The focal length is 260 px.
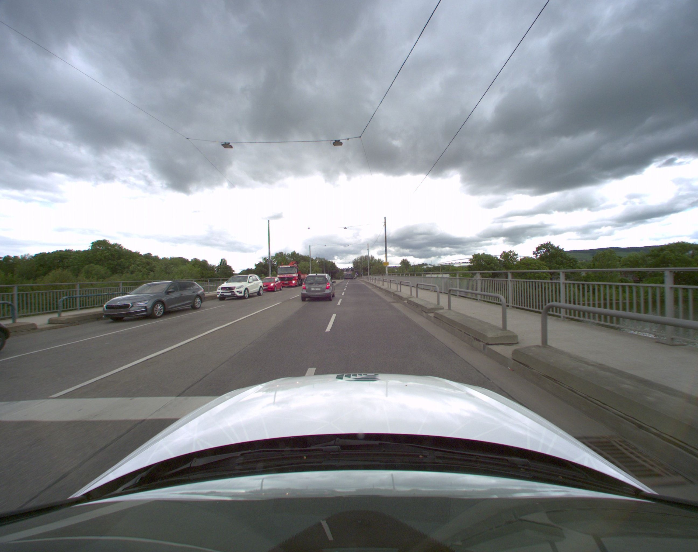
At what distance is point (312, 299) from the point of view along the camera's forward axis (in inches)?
565

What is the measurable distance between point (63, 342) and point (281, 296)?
13241mm

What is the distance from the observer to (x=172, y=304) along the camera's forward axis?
11.3 m

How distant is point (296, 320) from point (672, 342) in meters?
8.59

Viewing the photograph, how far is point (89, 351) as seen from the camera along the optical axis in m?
5.76

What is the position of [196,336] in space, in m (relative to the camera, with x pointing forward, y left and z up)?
(6.68, 4.02, -1.57)

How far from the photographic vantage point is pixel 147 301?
33.1ft

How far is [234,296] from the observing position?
17911 mm

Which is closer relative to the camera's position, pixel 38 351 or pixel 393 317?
pixel 38 351

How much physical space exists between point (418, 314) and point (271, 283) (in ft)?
63.6

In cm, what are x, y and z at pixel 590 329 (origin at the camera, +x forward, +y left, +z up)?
(578, -524, -121)

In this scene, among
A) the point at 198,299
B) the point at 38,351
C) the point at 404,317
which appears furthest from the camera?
the point at 198,299

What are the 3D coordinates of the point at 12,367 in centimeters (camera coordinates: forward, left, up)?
(485, 633, -171)

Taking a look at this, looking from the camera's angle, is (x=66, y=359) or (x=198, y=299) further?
(x=198, y=299)

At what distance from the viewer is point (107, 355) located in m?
5.27

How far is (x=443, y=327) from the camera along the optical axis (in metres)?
7.24

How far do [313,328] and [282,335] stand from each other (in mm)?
1077

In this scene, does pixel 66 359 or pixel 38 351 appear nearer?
pixel 66 359

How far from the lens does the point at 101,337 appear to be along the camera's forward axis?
23.1ft

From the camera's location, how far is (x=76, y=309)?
40.6ft

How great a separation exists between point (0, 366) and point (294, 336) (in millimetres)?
5380

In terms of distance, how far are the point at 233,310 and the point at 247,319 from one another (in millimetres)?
3577

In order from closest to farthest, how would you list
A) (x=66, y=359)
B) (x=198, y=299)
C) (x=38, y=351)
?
(x=66, y=359), (x=38, y=351), (x=198, y=299)
